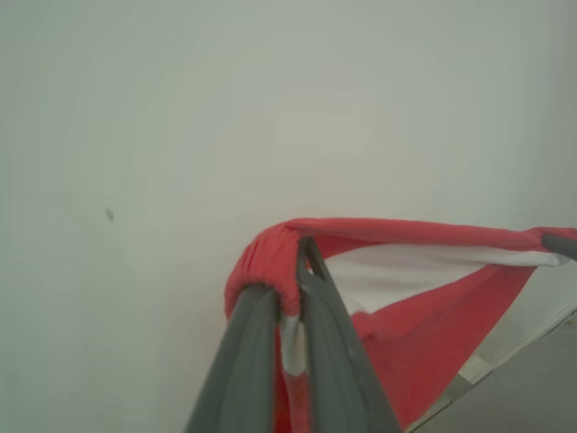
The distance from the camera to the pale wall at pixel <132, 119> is 7.3 inches.
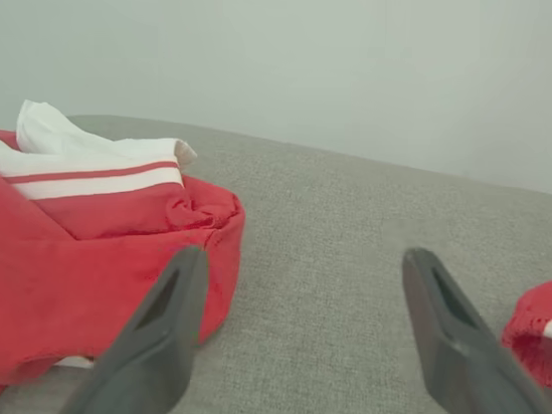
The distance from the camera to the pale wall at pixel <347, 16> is 21.4 inches.
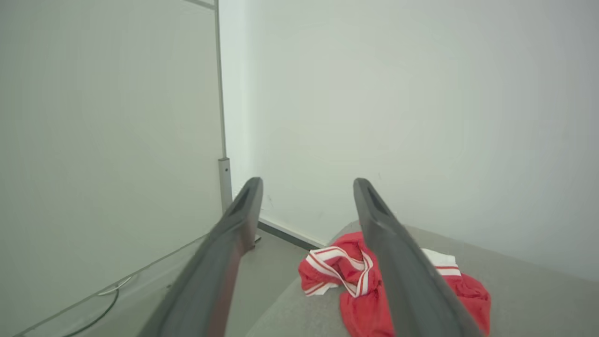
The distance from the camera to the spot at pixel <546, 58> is 17.8 inches.
